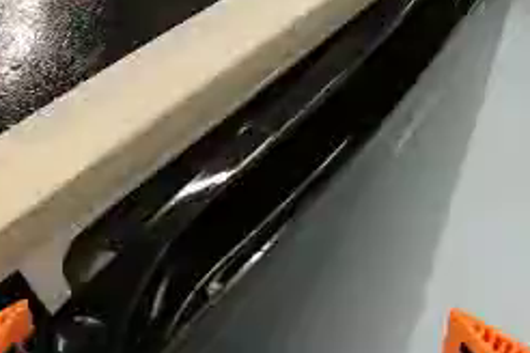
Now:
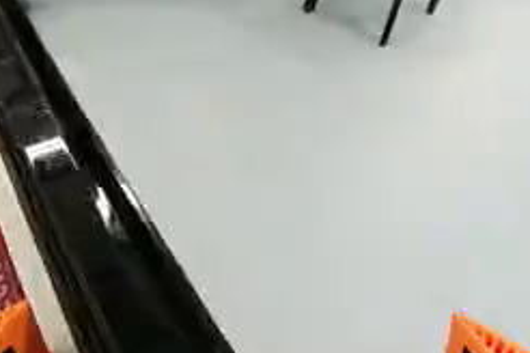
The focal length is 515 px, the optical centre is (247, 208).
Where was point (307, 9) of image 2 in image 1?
out of view
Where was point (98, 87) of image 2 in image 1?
hidden
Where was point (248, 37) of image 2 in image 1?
out of view
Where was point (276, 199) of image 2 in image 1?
out of view
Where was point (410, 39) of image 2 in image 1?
out of view
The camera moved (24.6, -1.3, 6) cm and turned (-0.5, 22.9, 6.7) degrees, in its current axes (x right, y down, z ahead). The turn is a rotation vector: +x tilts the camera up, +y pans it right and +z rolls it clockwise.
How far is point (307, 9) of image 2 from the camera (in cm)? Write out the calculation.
Same point in image 1: out of view, so can't triangulate
Estimated depth ≈ 204.0 cm
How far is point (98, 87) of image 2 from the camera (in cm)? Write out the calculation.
Same point in image 1: hidden, so can't triangulate
Estimated depth ≈ 149.8 cm
